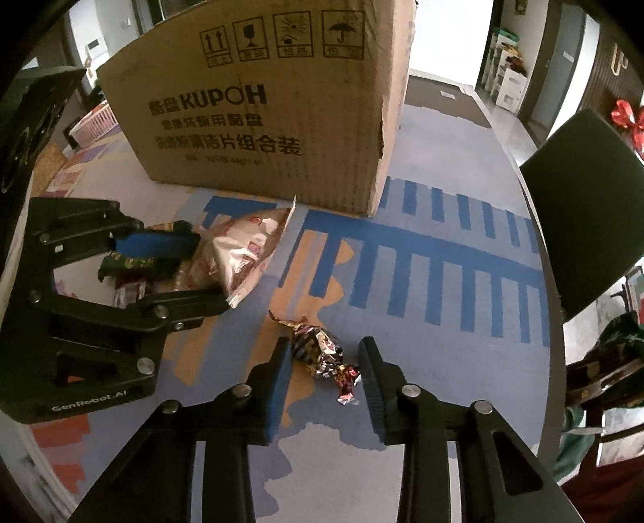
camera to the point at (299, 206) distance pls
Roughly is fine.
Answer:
7 inches
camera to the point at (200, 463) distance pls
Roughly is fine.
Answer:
4 inches
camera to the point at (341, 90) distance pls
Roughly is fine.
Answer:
3 inches
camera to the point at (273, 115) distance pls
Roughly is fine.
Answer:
4 inches
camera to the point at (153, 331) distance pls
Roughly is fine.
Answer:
3 inches
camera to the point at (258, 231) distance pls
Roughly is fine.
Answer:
5 inches
